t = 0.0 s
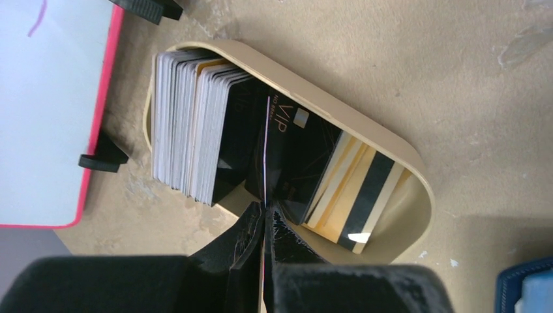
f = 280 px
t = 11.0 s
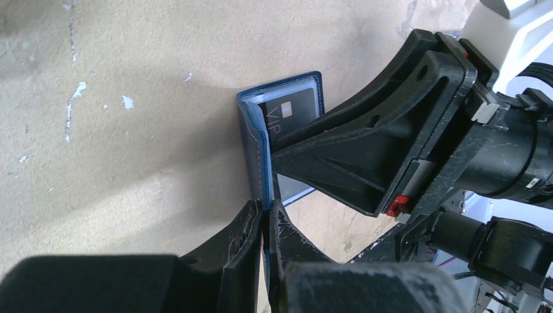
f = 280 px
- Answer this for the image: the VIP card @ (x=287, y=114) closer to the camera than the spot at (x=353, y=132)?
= No.
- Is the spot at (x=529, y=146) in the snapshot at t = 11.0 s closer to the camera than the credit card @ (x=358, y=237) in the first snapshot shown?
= Yes.
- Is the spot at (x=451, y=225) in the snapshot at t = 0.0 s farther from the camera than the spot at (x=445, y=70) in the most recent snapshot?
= Yes.
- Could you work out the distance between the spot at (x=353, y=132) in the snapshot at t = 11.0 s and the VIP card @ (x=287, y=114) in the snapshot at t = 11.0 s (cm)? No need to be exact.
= 7
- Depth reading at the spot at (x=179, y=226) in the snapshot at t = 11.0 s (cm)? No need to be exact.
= 19
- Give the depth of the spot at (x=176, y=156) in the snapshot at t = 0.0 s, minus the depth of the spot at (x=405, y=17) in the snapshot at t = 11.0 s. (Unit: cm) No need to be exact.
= -11
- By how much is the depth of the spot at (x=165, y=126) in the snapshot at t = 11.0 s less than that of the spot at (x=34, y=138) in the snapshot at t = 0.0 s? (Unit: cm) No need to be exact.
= 6
